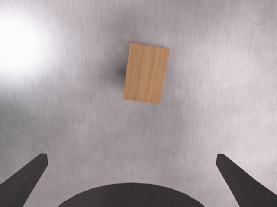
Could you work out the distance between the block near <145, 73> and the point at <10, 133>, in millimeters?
185 mm

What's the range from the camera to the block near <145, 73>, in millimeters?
211 mm

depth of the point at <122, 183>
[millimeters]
61 mm

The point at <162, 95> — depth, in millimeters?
245 mm

